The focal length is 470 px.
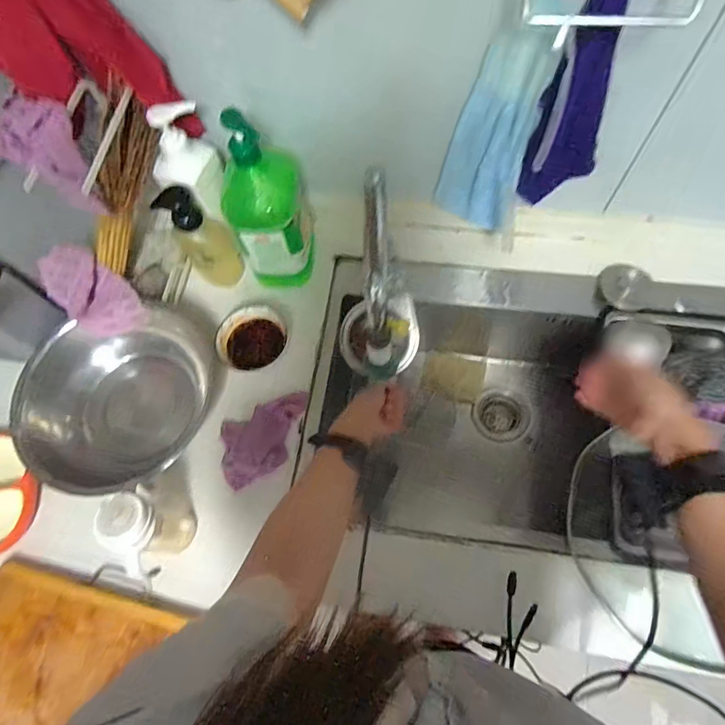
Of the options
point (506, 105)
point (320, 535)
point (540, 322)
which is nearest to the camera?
point (320, 535)

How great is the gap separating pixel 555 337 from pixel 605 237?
19.0 centimetres

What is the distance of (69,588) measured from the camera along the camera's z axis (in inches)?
25.31

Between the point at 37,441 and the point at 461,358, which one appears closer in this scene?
the point at 37,441

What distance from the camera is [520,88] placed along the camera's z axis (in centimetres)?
55.7

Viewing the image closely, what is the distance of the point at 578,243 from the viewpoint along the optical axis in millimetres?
833

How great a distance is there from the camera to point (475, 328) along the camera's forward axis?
3.050ft

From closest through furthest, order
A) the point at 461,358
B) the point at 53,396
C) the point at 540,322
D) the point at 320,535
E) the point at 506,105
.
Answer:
the point at 320,535 → the point at 506,105 → the point at 53,396 → the point at 540,322 → the point at 461,358

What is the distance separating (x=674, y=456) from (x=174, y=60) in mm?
814

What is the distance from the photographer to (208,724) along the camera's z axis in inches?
9.01

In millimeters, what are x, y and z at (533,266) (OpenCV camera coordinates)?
(312, -176, 858)

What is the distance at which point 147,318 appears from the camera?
0.73 meters

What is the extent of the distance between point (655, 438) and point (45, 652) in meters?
0.79

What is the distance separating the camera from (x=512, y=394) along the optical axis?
3.044 ft

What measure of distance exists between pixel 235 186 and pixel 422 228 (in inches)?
12.81

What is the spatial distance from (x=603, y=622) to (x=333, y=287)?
627 millimetres

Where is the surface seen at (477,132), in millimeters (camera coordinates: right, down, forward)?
(155, -310, 632)

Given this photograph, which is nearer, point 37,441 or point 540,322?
point 37,441

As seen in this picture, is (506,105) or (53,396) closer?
(506,105)

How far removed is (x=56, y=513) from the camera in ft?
2.37

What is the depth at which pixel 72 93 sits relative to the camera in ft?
2.07

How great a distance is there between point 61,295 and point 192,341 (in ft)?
0.66

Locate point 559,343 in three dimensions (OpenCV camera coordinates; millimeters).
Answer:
(349, -34, 835)
